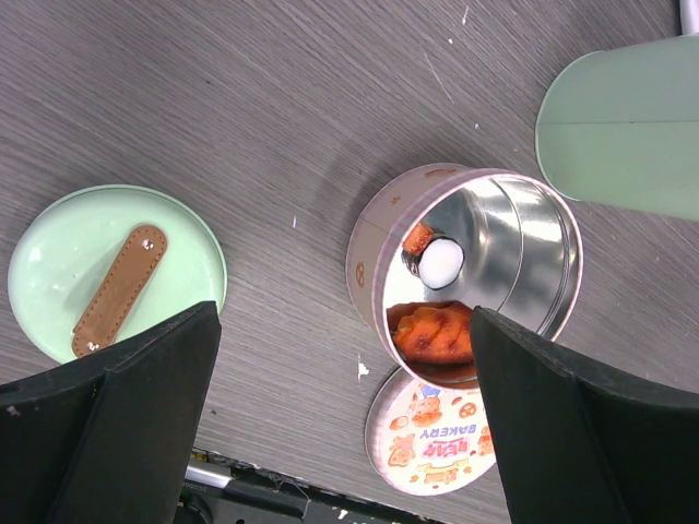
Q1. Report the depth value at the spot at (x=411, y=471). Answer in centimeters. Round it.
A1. Estimated at 34 centimeters.

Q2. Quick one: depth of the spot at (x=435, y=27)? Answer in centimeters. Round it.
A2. The depth is 26 centimeters.

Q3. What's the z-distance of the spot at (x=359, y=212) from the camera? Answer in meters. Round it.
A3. 0.28 meters.

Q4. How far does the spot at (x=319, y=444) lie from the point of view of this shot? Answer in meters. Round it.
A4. About 0.32 meters from the camera.

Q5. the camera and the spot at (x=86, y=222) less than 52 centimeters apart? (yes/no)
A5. Yes

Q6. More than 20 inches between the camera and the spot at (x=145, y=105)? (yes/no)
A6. No

